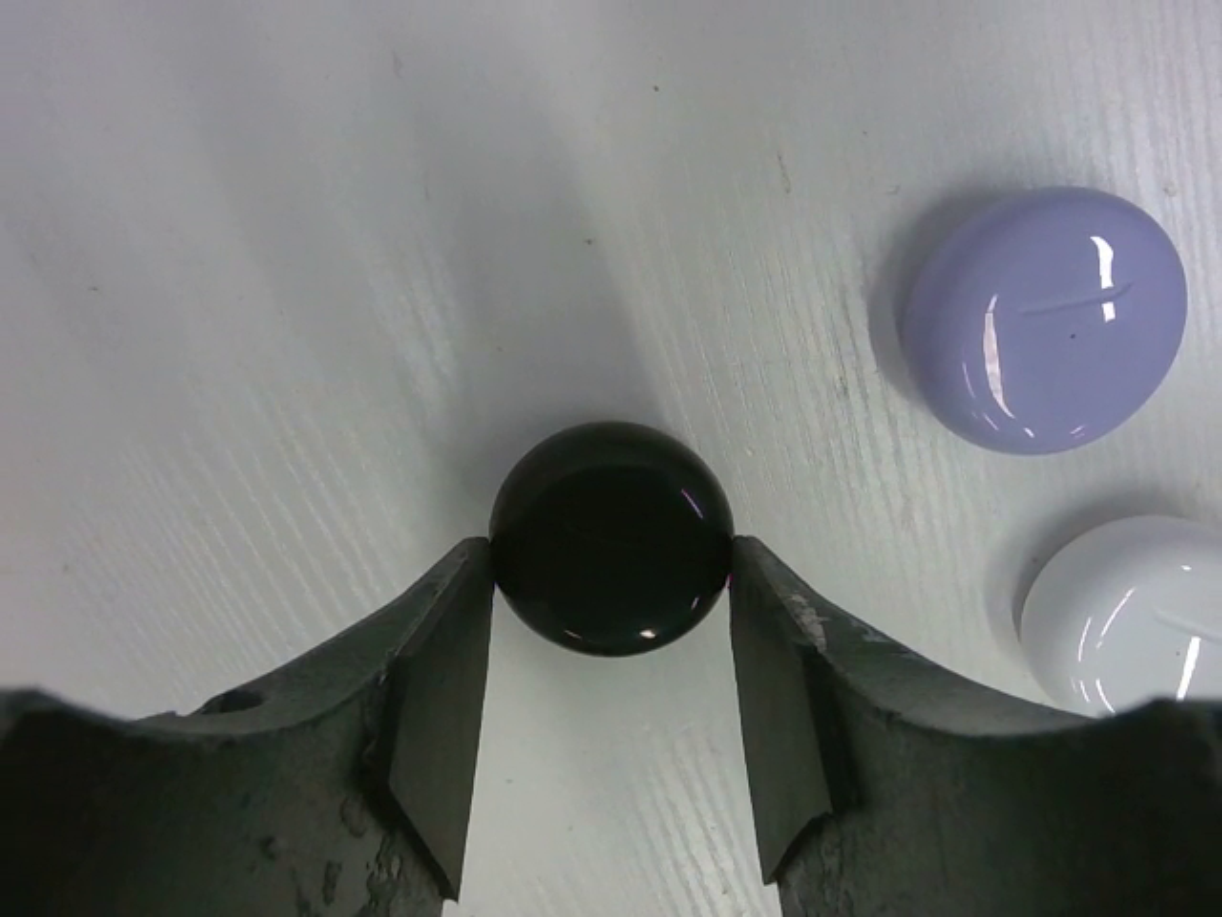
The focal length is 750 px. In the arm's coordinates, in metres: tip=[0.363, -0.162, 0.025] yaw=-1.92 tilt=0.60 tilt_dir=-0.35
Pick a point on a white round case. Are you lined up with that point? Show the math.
White round case: pixel (1127, 616)
Going straight down, the gripper lands at: (610, 553)
Offset right in the picture ≈ 0.105 m
Offset up in the picture ≈ -0.014 m
Picture right, in the arm's axes = (cos(yaw), sin(yaw)) = (cos(-1.92), sin(-1.92)) = (-0.342, -0.940)
Picture up, in the arm's axes = (-sin(yaw), cos(yaw)) = (0.940, -0.342)
Move = offset right · picture right + offset up · picture up = 0.105 · (-0.342, -0.940) + (-0.014) · (0.940, -0.342) = (-0.049, -0.094) m
Target = tip + move = (0.363, -0.162) + (-0.049, -0.094) = (0.314, -0.256) m
Length of the move = √((-0.049)² + (-0.094)²) = 0.106 m
Lined up (within 0.02 m)? 0.106 ≥ 0.02, so no
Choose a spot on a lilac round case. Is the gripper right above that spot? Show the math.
Lilac round case: pixel (1043, 318)
Going straight down, the gripper lands at: (610, 553)
Offset right in the picture ≈ 0.077 m
Offset up in the picture ≈ 0.046 m
Picture right, in the arm's axes = (cos(yaw), sin(yaw)) = (cos(-1.92), sin(-1.92)) = (-0.342, -0.940)
Picture up, in the arm's axes = (-sin(yaw), cos(yaw)) = (0.940, -0.342)
Move = offset right · picture right + offset up · picture up = 0.077 · (-0.342, -0.940) + 0.046 · (0.940, -0.342) = (0.017, -0.088) m
Target = tip + move = (0.363, -0.162) + (0.017, -0.088) = (0.380, -0.250) m
Length of the move = √(0.017² + (-0.088)²) = 0.090 m
Lined up (within 0.02 m)? 0.090 ≥ 0.02, so no
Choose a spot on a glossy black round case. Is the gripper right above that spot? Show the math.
Glossy black round case: pixel (611, 516)
Going straight down, the gripper lands at: (610, 553)
Offset right in the picture ≈ 0.001 m
Offset up in the picture ≈ 0.013 m
Picture right, in the arm's axes = (cos(yaw), sin(yaw)) = (cos(-1.92), sin(-1.92)) = (-0.342, -0.940)
Picture up, in the arm's axes = (-sin(yaw), cos(yaw)) = (0.940, -0.342)
Move = offset right · picture right + offset up · picture up = 0.001 · (-0.342, -0.940) + 0.013 · (0.940, -0.342) = (0.012, -0.005) m
Target = tip + move = (0.363, -0.162) + (0.012, -0.005) = (0.375, -0.167) m
Length of the move = √(0.012² + (-0.005)²) = 0.013 m
Lined up (within 0.02 m)? 0.013 < 0.02, so yes
